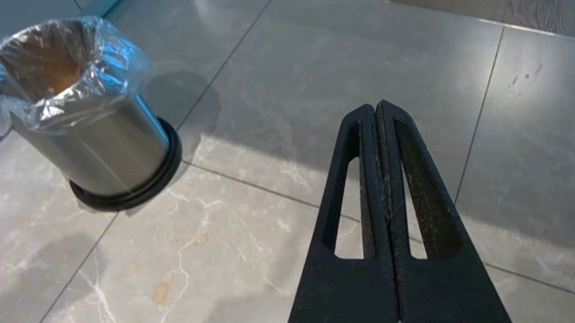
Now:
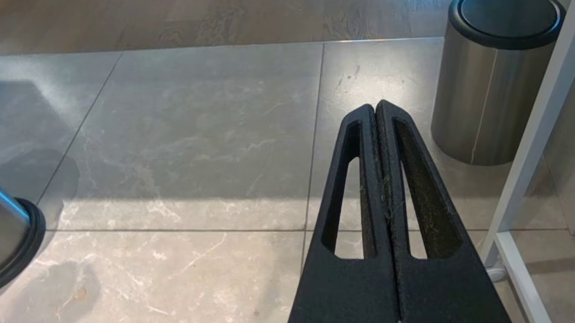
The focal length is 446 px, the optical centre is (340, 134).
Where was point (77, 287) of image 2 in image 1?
[201, 231]
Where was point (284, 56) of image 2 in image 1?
[455, 31]
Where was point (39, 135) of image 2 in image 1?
[190, 56]
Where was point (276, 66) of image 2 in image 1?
[444, 41]
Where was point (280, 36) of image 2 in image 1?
[455, 5]
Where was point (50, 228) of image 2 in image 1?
[185, 160]
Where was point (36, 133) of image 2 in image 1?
[187, 53]
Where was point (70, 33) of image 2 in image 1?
out of view
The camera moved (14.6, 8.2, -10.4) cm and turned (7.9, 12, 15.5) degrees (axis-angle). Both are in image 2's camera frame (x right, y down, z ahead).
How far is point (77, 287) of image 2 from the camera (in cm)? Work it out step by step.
Match in image 1: (201, 231)
Lens distortion: small
Without the rotation = (201, 231) rotated by (-7.9, -12, -15.5) degrees = (127, 362)
Parallax in y = 362 - 287 = 75 px
Pixels from centre = 362 - 134 = 228 px
Depth = (focal length * move down - pixels from centre * move ahead) / parallax = (446 * 8.2 - 228 * (-10.4)) / 75 = (3657.2 - (-2371.2)) / 75 = 6028.4 / 75 = 80.4 cm
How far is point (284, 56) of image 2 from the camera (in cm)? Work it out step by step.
Match in image 1: (455, 31)
Lens distortion: small
Without the rotation = (455, 31) rotated by (-7.9, -12, -15.5) degrees = (337, 82)
Parallax in x = 337 - 284 = 53 px
Pixels from centre = 337 - 340 = -3 px
Depth = (focal length * move right - pixels from centre * move ahead) / parallax = (446 * 14.6 - (-3) * (-10.4)) / 53 = (6511.6 - 31.2) / 53 = 6480.4 / 53 = 122.3 cm
